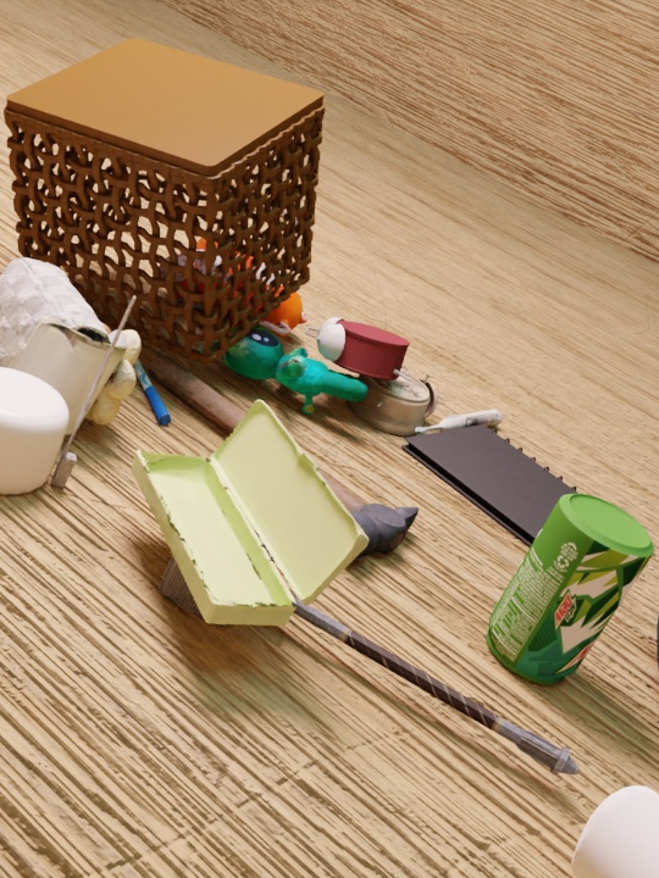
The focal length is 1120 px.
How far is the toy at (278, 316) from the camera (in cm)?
134.2
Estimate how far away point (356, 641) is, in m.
0.803
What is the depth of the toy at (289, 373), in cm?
120.6
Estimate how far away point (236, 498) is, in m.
0.790
